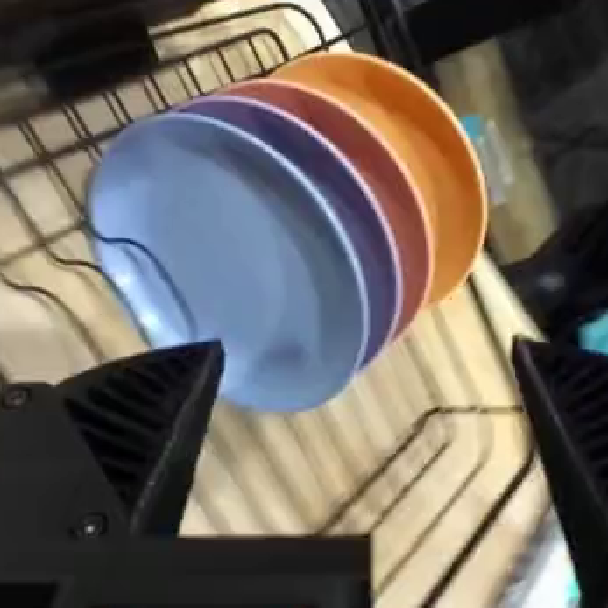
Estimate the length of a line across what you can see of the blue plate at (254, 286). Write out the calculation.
Real size ≈ 17.7 cm
Opposite edges: (100, 163), (363, 356)
Size in the image = √((363 - 100)² + (356 - 163)²) = 326 px
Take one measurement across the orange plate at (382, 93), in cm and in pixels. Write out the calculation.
Real size ≈ 14.5 cm
Opposite edges: (334, 52), (476, 259)
Size in the image = √((476 - 334)² + (259 - 52)²) = 251 px
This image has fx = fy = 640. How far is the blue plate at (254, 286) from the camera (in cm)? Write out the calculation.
Distance from the camera = focal length × real size / size in the image = 640 × 17.7 / 326 = 34.7 cm
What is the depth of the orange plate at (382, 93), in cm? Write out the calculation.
Distance from the camera = focal length × real size / size in the image = 640 × 14.5 / 251 = 37.0 cm
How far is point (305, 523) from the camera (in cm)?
48.4
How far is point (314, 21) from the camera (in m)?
0.48
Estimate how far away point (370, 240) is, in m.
0.32
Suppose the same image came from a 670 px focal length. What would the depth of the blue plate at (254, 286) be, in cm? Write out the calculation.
Distance from the camera = focal length × real size / size in the image = 670 × 17.7 / 326 = 36.4 cm
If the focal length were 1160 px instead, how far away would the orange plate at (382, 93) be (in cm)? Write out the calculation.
Distance from the camera = focal length × real size / size in the image = 1160 × 14.5 / 251 = 67.0 cm
